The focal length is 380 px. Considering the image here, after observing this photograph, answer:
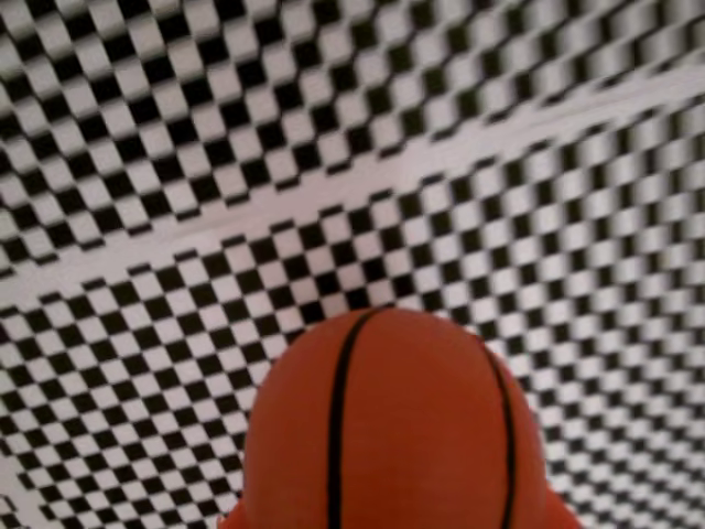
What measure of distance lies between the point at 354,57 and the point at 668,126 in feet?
0.240

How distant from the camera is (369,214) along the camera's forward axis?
0.091 meters

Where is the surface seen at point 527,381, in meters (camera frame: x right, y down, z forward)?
(0.051, 0.032, 0.110)

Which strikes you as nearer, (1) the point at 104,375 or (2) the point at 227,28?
(2) the point at 227,28

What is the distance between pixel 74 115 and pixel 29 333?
0.058 meters

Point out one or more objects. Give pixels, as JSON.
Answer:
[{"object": "basketball", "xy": [397, 423]}]

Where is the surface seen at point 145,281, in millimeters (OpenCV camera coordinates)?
(-51, 3, 95)

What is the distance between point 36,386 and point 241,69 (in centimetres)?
10.0

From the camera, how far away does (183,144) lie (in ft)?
0.278

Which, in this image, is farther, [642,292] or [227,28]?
[642,292]

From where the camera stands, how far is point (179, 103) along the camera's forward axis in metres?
0.082

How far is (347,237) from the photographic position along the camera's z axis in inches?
3.67

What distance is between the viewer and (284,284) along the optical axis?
0.317ft

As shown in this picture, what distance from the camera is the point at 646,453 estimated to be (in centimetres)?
12.0

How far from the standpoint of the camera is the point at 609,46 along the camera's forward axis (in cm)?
8.1

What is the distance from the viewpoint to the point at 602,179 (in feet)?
0.297

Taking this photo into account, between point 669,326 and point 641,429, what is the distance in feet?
0.116

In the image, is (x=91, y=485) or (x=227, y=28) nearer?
(x=227, y=28)
